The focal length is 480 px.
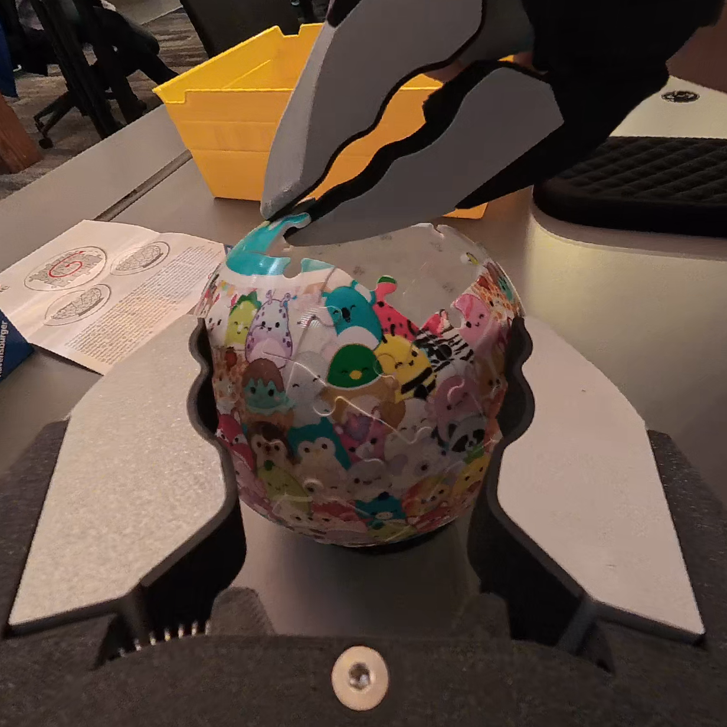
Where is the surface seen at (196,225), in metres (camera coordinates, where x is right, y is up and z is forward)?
(-0.153, 0.127, 0.430)

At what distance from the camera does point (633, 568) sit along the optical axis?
0.215 ft

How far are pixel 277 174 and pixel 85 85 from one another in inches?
38.81

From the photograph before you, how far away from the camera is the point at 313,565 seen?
0.672ft

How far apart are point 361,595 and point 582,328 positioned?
0.194 meters

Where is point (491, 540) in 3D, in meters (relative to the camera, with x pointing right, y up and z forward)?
(0.019, -0.026, 0.073)

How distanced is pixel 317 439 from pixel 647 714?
0.090 meters

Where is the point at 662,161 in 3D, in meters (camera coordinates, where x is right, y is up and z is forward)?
(0.234, 0.159, 0.365)

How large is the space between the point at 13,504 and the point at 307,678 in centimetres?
5.3

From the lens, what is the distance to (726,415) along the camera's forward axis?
229mm

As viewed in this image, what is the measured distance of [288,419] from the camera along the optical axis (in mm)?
127

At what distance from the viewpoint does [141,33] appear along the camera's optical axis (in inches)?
106.83

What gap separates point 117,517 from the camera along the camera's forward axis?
71mm

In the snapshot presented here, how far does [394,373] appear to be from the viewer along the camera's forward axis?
0.123 m

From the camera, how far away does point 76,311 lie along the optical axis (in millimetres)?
349

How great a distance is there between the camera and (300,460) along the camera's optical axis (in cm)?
13.1
